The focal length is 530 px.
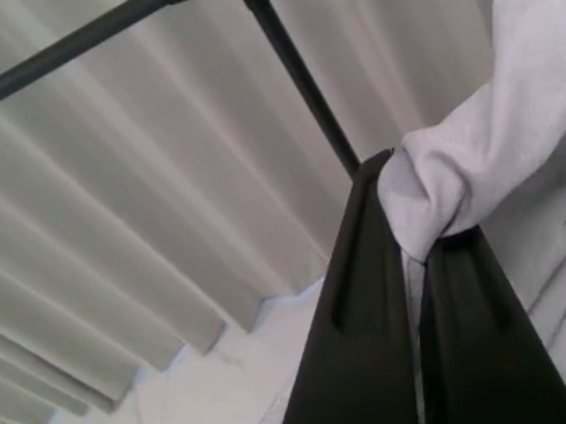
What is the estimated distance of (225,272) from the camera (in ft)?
5.439

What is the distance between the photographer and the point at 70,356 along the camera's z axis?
1.682 m

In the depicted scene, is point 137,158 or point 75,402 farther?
point 75,402

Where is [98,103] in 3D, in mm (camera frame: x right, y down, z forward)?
(-416, -252, 1262)

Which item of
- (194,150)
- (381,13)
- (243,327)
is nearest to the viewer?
(381,13)

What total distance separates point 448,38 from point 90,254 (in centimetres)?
108.3

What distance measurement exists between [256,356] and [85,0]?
1076mm

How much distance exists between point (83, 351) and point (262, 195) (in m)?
0.748

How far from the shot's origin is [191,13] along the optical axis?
3.762 ft

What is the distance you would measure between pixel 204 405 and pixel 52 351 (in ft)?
1.519

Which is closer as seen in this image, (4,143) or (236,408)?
(4,143)

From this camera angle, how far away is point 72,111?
126.4 centimetres

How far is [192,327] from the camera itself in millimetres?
1729

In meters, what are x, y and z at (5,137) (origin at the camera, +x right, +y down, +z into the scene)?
(-0.615, -0.170, 1.263)

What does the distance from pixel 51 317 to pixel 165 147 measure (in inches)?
25.29

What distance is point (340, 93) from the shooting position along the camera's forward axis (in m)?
1.262

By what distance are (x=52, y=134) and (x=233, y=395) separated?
2.872 ft

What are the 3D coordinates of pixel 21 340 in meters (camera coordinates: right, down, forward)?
(-0.715, 0.355, 1.586)

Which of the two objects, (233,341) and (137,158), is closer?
(137,158)

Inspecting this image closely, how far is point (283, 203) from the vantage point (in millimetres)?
1474

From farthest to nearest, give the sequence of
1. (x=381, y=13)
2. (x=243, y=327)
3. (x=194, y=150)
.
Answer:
(x=243, y=327) > (x=194, y=150) > (x=381, y=13)

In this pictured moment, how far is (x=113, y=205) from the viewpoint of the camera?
4.634 ft

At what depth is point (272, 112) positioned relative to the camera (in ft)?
4.403
